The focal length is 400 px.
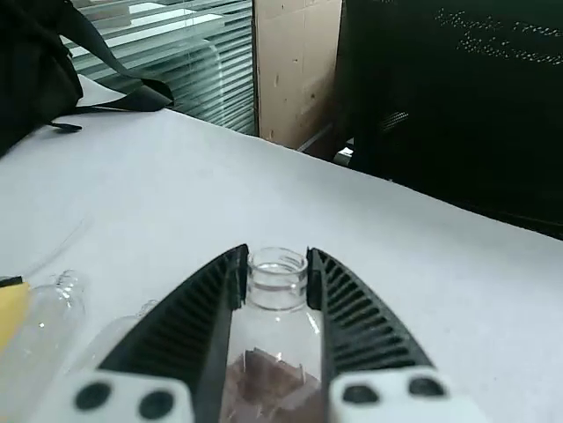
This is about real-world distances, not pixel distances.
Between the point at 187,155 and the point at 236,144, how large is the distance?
0.062 m

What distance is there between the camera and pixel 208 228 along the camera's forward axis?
363 mm

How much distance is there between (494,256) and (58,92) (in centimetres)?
53.4

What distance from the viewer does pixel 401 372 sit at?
0.082 metres

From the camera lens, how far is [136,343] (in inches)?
3.52

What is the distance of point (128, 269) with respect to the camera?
1.046 feet

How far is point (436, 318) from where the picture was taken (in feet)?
0.965

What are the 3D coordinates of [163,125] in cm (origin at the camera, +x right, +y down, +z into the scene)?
(-16.7, -11.5, 53.0)

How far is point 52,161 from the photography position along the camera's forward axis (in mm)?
443

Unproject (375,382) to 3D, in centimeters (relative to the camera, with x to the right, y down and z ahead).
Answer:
(1.7, 3.3, 7.8)

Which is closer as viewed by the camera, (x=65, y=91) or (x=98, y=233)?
(x=98, y=233)

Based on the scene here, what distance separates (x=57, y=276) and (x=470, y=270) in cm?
33.5

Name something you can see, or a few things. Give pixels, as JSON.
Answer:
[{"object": "clear bottle", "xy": [275, 280]}]

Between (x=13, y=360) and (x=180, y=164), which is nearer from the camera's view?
(x=13, y=360)

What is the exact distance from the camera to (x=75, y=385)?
75mm

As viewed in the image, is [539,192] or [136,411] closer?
[136,411]

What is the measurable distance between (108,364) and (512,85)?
1.312ft

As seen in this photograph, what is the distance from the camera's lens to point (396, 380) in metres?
0.079
